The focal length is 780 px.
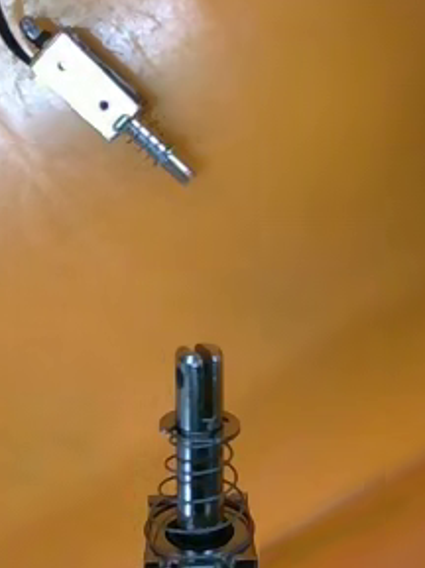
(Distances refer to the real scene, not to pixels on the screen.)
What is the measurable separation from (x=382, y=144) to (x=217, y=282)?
0.06 meters

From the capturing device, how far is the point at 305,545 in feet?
0.86

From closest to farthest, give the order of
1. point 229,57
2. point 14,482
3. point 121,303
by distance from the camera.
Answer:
point 229,57 < point 121,303 < point 14,482

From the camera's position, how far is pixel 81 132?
0.22 metres

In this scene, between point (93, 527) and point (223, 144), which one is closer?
point (223, 144)

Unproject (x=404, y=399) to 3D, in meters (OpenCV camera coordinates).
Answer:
(0.062, 0.038, 0.253)

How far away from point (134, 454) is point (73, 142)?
0.348ft

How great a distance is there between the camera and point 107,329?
245 millimetres

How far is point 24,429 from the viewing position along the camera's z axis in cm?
25.8

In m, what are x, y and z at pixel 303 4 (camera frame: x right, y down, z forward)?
(0.025, -0.077, 0.210)

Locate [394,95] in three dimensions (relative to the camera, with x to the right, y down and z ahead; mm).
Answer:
(52, -54, 219)

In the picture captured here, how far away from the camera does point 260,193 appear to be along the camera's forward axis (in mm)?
229

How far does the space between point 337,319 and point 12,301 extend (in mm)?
101

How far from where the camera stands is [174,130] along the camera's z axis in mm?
223

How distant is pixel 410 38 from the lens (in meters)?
0.21

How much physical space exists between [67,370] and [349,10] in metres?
0.14

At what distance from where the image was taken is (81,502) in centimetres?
26.7

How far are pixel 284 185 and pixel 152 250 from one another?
0.04 metres

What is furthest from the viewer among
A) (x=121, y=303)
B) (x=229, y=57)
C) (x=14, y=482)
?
(x=14, y=482)

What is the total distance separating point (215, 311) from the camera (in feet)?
0.80

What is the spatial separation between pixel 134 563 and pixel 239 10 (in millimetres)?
189

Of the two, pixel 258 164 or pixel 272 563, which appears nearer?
pixel 258 164

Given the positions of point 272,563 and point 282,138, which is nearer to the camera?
point 282,138
